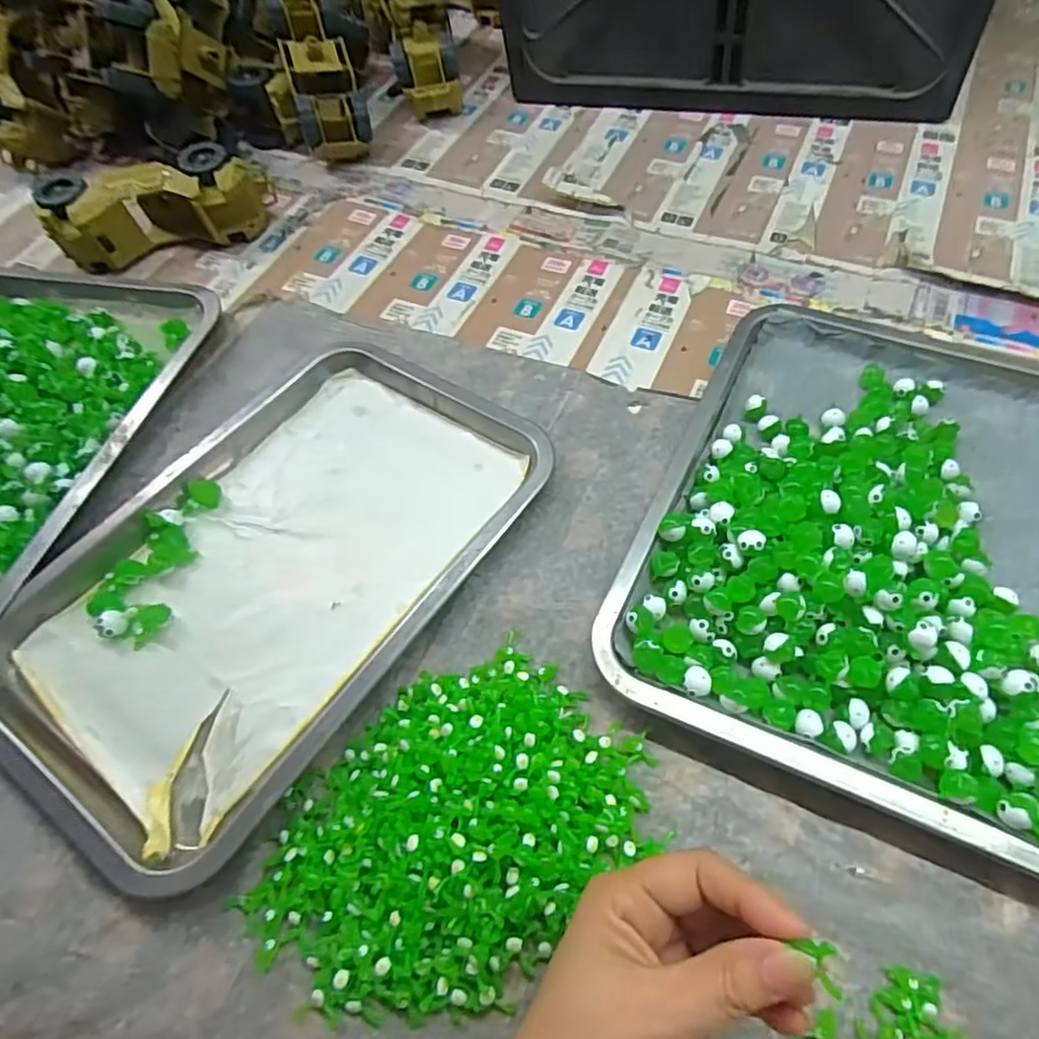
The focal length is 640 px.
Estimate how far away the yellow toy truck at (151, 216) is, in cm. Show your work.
Endpoints: (44, 229), (270, 183)
Actual span ≈ 19.8 cm
Apparent span = √((270 − 44)² + (229 − 183)²) = 231 px
Depth = focal length × actual span ÷ apparent span = 640 × 19.8 ÷ 231 = 54.9 cm
